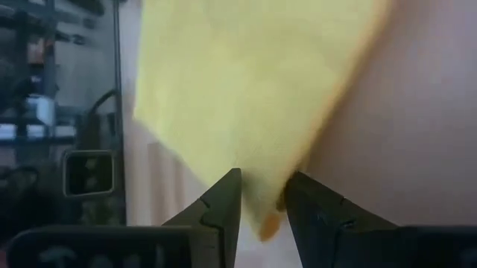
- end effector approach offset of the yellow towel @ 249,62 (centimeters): 2.3
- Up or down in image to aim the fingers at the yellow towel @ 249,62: up
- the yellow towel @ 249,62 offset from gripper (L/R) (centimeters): left 0.6
